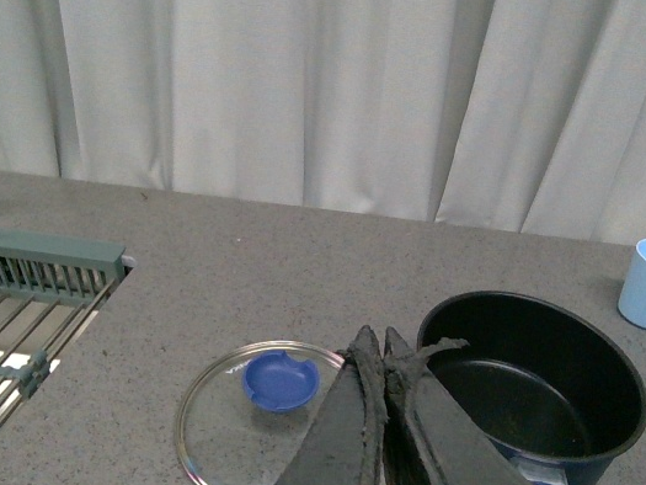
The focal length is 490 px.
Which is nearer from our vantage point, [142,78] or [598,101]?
[598,101]

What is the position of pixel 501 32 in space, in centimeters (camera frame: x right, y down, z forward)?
(20.2, -23.7, 55.7)

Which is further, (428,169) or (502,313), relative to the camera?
(428,169)

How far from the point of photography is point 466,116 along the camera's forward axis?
0.61m

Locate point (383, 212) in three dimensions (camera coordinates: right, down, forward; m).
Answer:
(0.088, -0.044, 0.719)

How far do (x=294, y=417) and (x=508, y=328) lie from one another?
210 mm

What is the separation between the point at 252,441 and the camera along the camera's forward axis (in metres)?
0.39

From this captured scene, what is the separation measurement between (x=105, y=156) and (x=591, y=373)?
2.259ft

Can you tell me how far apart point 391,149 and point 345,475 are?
2.046ft

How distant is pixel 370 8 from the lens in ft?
1.91

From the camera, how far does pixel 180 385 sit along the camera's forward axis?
437 millimetres

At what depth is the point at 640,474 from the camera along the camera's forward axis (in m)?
0.39

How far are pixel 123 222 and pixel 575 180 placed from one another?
609mm

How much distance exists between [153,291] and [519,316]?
0.39 meters

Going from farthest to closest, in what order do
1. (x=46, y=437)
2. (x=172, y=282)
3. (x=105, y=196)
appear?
(x=105, y=196) > (x=172, y=282) > (x=46, y=437)

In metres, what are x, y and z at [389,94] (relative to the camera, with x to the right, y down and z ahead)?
(0.084, -0.186, 0.622)

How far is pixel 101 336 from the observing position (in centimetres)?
48.5

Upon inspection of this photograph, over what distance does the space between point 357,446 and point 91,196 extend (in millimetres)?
754

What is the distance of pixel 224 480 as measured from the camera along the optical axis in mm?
358

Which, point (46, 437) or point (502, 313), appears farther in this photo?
point (502, 313)

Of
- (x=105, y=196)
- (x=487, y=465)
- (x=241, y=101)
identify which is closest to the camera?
(x=487, y=465)

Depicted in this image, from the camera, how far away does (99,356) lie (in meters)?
0.46

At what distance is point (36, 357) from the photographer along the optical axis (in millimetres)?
477
